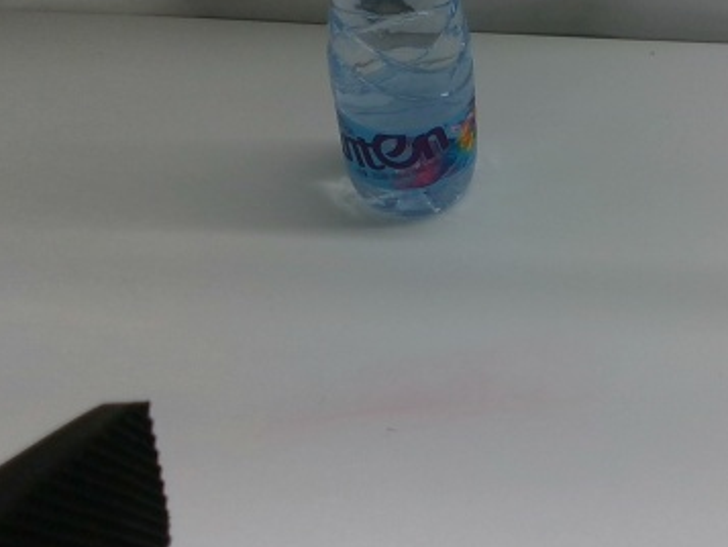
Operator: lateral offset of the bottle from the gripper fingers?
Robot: Left 5.5 centimetres
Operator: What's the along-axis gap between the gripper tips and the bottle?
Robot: 28.9 centimetres
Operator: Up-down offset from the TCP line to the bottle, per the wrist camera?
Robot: Up 1.4 centimetres
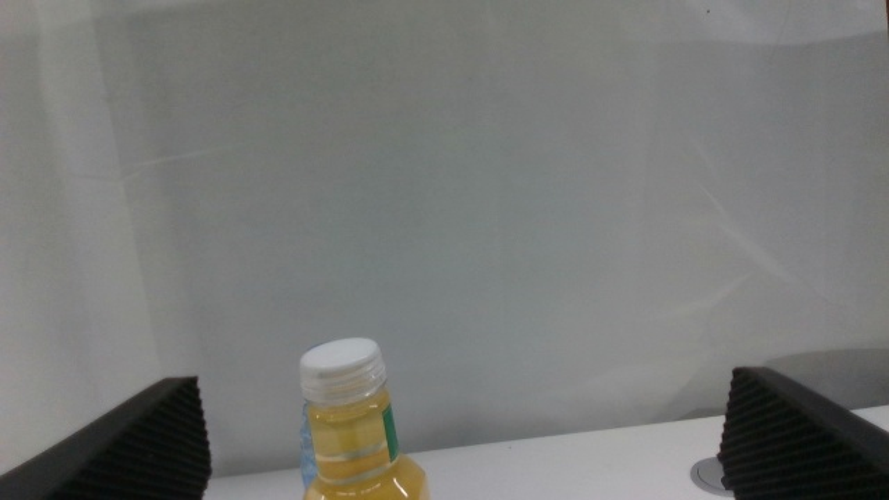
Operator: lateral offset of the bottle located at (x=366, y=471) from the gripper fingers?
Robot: Left 4.2 centimetres
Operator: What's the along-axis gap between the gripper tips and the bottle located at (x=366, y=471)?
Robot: 13.8 centimetres
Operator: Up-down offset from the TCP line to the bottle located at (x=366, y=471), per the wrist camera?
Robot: Down 12.4 centimetres
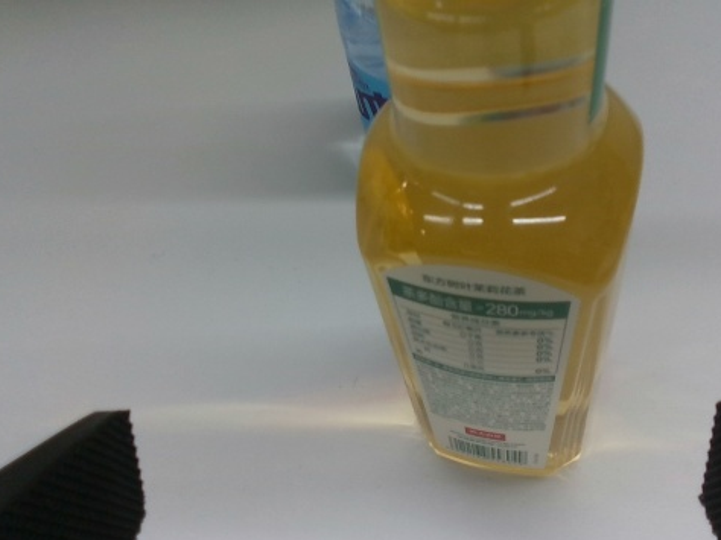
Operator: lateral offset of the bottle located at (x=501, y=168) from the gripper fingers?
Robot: Right 1.4 centimetres
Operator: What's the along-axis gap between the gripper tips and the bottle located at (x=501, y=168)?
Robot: 3.4 centimetres
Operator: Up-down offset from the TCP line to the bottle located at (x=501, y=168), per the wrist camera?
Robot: Up 4.5 centimetres
